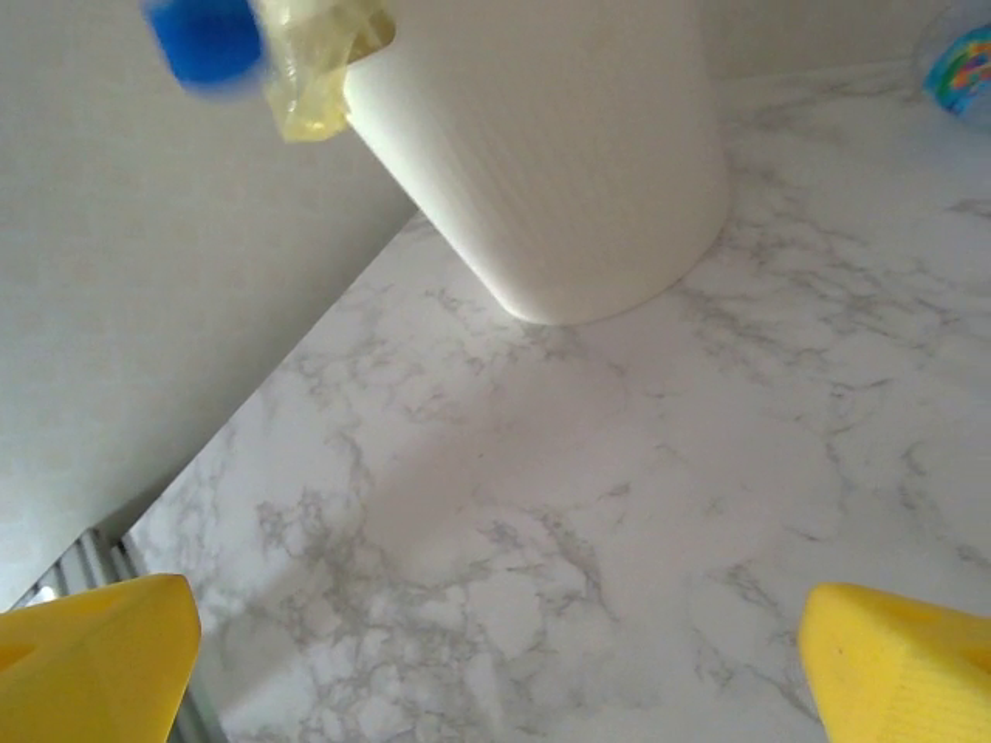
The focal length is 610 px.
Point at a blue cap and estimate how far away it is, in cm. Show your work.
Pixel: (203, 37)
Edge pixels: (160, 48), (265, 48)
Size in the image = 265 - 160 = 105 px
True size ~ 2.9 cm
Depth = focal length * true size / size in the image = 610 * 2.9 / 105 = 16.8 cm
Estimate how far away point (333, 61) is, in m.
0.326
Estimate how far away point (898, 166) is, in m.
0.416
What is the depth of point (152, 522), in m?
0.620
